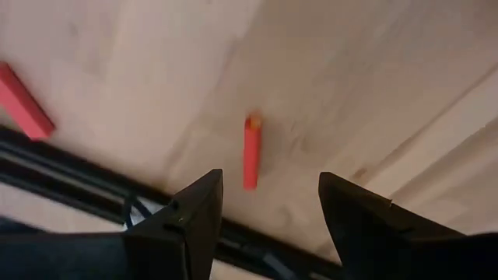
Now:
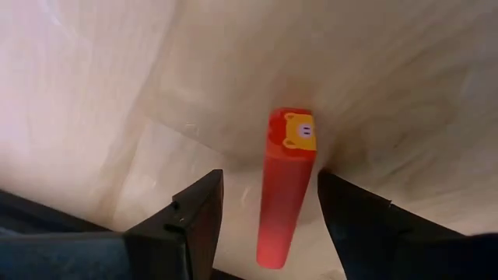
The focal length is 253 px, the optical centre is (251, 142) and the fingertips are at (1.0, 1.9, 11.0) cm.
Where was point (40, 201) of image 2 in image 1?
[117, 172]
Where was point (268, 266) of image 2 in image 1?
[248, 189]
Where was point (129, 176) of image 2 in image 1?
[180, 159]
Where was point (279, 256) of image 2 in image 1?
[253, 181]
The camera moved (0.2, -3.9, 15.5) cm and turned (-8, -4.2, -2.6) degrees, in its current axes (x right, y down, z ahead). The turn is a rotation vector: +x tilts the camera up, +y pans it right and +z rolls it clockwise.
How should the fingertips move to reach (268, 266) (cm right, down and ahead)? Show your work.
Match in image 1: (248, 189)
Lens distortion: small
Corrected for the turn = (248, 189) rotated by (8, 4.2, 2.6) degrees = (265, 153)
Parallax in y = 153 - 266 = -113 px
Pixels from centre = 153 - 142 = 11 px
Depth = (focal length * move down - pixels from centre * move ahead) / parallax = (253 * (-3.9) - 11 * 15.5) / (-113) = (-986.7 - 170.5) / (-113) = -1157.2 / (-113) = 10.2 cm
Right of the camera = (x - centre x) * depth / focal length = (268 - 251) * 10.2 / 253 = 0.7 cm
Down from the camera = (y - centre y) * depth / focal length = (266 - 142) * 10.2 / 253 = 5.0 cm
Offset = (right, down, depth) - fingertips = (0.7, 5.0, 10.2) - (1.0, 1.9, 11.0) = (-0.3, 3.1, -0.8) cm
Between the fingers? no
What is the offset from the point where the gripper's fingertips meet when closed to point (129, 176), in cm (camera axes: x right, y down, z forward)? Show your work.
Match in image 1: (180, 159)
Lens distortion: small
Corrected for the turn = (180, 159) rotated by (8, 4.2, 2.6) degrees = (200, 121)
Parallax in x = 200 - 129 = 71 px
Pixels from centre = 200 - 251 = -51 px
Depth = (focal length * move right - pixels from centre * move ahead) / parallax = (253 * 0.2 - (-51) * 15.5) / 71 = (50.6 - (-790.5)) / 71 = 841.1 / 71 = 11.8 cm
Right of the camera = (x - centre x) * depth / focal length = (129 - 251) * 11.8 / 253 = -5.7 cm
Down from the camera = (y - centre y) * depth / focal length = (176 - 142) * 11.8 / 253 = 1.6 cm
Offset = (right, down, depth) - fingertips = (-5.7, 1.6, 11.8) - (1.0, 1.9, 11.0) = (-6.7, -0.3, 0.8) cm
Between the fingers? no
